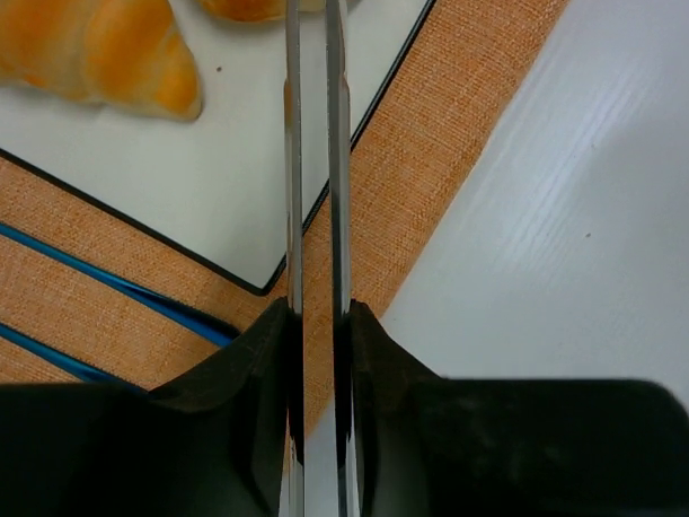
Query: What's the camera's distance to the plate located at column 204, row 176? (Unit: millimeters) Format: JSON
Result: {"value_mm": 179}
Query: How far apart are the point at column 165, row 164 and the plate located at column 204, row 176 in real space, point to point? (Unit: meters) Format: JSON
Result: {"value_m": 0.016}
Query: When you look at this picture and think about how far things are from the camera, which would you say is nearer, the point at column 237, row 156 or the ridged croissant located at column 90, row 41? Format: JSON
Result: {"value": "ridged croissant located at column 90, row 41"}
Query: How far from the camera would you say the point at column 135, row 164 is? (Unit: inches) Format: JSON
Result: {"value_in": 7.0}
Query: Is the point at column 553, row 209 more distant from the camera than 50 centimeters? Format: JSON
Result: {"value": false}
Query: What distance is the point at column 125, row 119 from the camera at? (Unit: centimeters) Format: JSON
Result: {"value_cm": 17.3}
